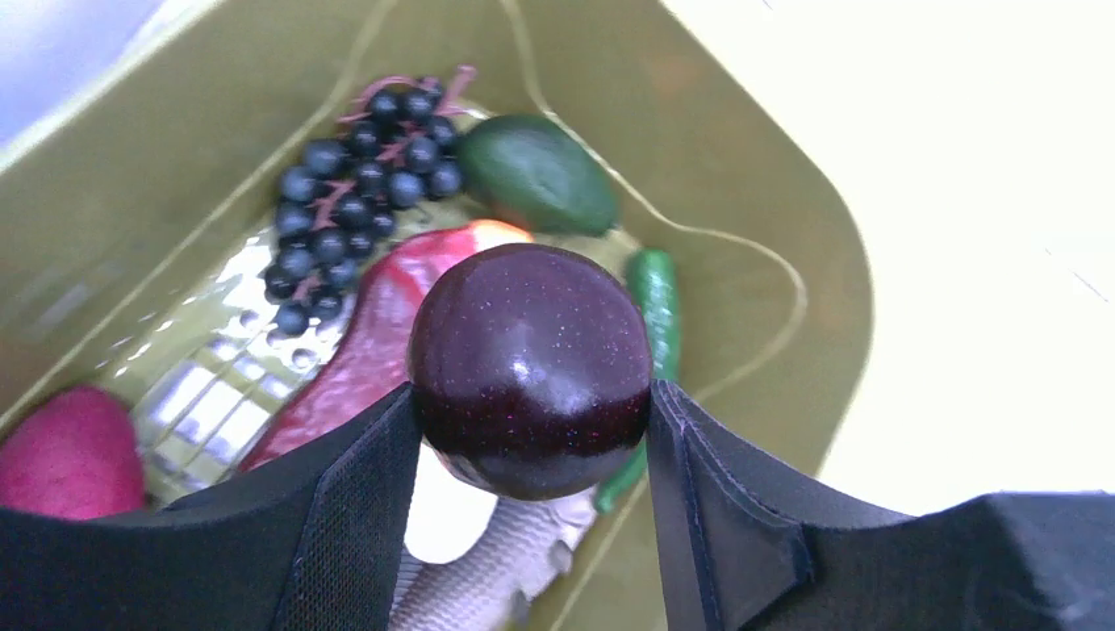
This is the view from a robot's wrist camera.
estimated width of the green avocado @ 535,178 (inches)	2
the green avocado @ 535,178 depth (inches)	11
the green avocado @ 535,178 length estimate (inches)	4
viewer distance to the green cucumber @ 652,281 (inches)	14
